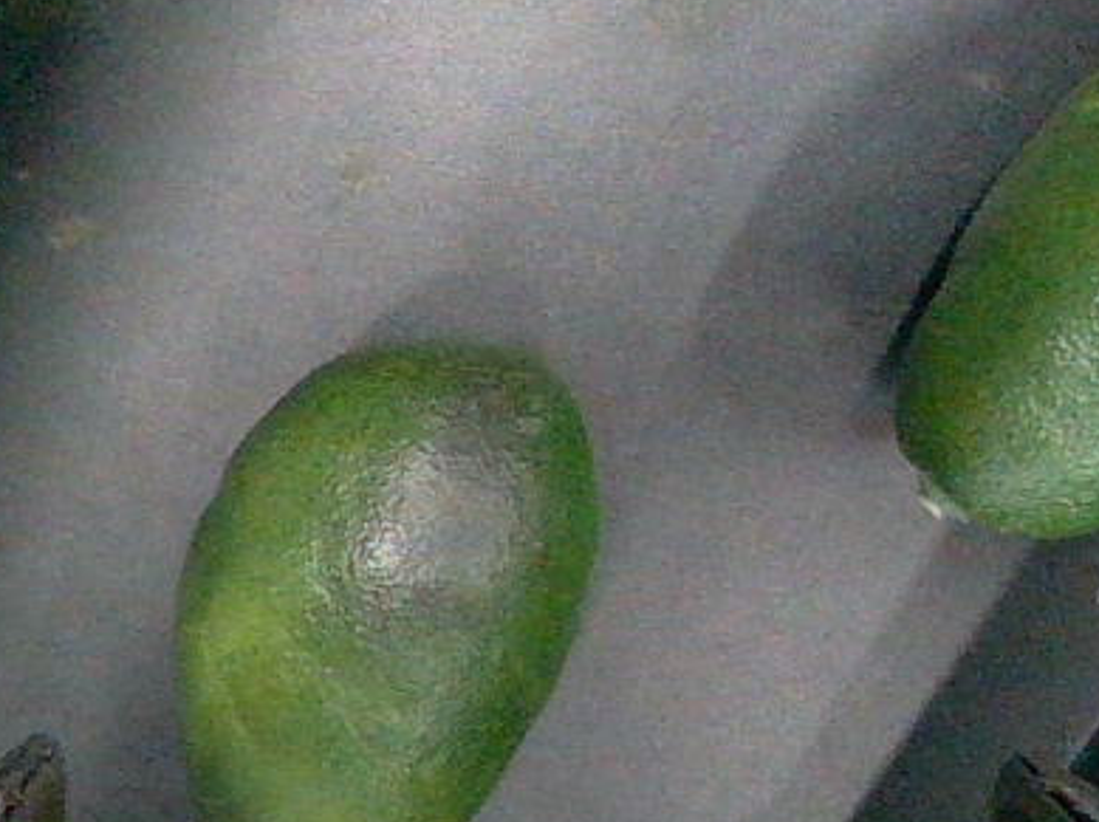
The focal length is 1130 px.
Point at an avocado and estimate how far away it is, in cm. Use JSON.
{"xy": [388, 622], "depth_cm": 14.0}
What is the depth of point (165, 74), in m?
0.177
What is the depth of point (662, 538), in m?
0.191
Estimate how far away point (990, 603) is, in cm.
19.0
